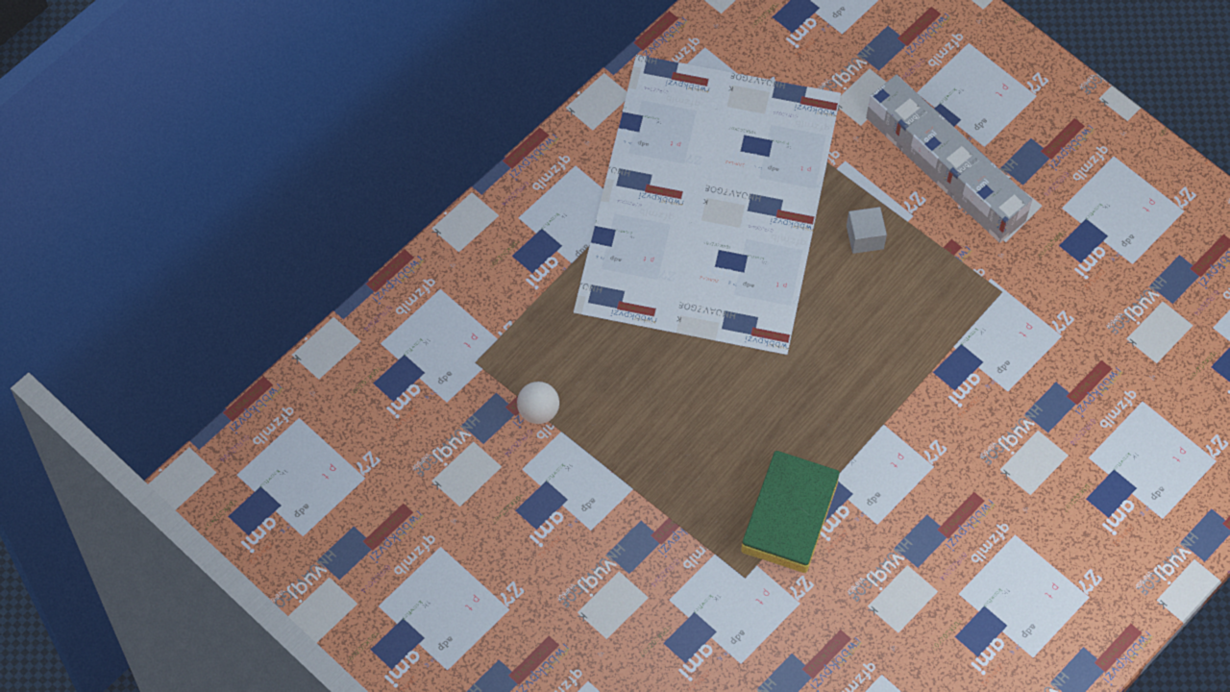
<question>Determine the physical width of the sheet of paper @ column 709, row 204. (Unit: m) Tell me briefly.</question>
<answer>Approximately 0.21 m.</answer>
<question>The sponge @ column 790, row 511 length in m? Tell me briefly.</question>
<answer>My estimate is 0.10 m.</answer>
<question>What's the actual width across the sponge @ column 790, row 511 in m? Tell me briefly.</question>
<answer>Roughly 0.06 m.</answer>
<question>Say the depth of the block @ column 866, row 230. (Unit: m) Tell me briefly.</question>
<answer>About 2.76 m.</answer>
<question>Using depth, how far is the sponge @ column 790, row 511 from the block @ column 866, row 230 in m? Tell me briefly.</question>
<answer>Around 0.30 m, point to point.</answer>
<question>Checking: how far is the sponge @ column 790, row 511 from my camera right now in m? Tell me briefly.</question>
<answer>Close to 2.64 m.</answer>
